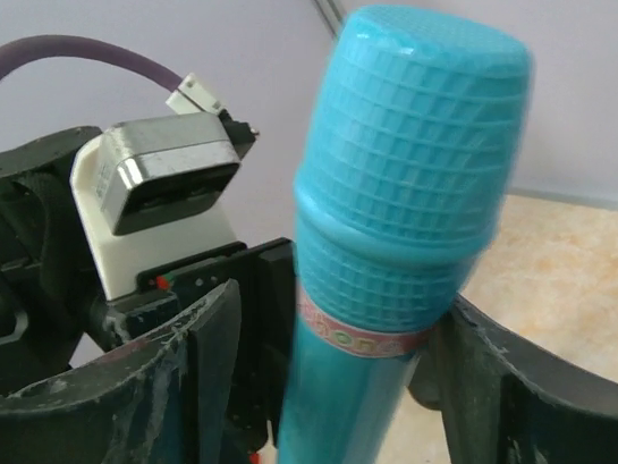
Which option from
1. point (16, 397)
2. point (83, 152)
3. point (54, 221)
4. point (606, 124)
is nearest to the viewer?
point (16, 397)

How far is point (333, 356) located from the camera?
118 mm

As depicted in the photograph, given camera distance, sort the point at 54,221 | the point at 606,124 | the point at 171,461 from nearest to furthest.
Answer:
the point at 171,461, the point at 54,221, the point at 606,124

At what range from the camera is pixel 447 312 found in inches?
4.71

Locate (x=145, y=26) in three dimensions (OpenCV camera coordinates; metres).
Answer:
(-0.225, -0.285, 0.692)

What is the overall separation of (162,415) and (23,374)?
8.28 inches

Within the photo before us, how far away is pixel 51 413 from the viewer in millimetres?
57

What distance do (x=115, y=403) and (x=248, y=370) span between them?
0.154m

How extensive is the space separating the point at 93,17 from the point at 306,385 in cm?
68.0

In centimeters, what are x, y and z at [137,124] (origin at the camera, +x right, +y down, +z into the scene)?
(-5.7, -3.6, 16.8)

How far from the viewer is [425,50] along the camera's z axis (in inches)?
3.27

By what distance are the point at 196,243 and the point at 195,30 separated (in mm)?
608

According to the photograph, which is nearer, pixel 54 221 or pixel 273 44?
pixel 54 221

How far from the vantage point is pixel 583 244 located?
61.0 cm

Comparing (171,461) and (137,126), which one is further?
(137,126)

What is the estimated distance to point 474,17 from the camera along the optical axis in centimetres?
62.1

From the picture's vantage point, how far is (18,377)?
0.259 meters

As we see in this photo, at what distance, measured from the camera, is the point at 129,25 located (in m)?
0.681

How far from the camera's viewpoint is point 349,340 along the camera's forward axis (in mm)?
113

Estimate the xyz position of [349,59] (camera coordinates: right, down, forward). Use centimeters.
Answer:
(0.8, -3.2, 9.0)

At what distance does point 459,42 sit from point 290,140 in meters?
0.760

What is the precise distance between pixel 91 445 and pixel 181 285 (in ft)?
0.422

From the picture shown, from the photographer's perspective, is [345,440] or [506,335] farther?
[345,440]
